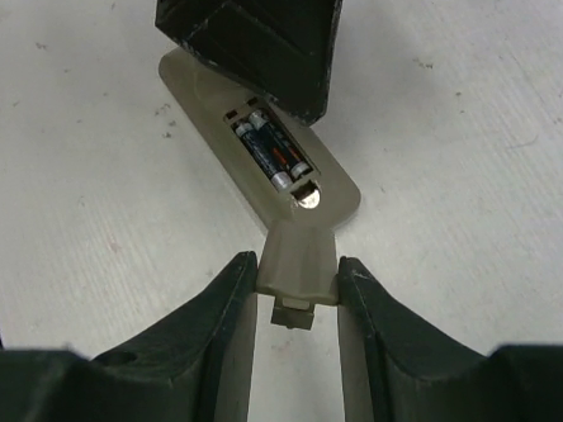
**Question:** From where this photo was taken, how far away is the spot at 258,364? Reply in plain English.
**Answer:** Roughly 0.241 meters from the viewpoint.

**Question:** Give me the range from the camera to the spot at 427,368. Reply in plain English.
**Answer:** The spot at 427,368 sits about 0.070 meters away.

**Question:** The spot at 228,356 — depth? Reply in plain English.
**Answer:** That's 0.087 meters.

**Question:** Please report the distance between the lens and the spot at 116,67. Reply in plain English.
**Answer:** It's roughly 0.294 meters from the lens.

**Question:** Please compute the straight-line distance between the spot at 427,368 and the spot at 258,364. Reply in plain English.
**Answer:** Looks like 0.181 meters.

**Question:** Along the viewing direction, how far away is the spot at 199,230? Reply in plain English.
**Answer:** Around 0.262 meters.

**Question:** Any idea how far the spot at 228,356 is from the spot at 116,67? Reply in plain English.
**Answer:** The distance is about 0.249 meters.

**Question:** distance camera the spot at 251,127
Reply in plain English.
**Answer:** That's 0.256 meters.

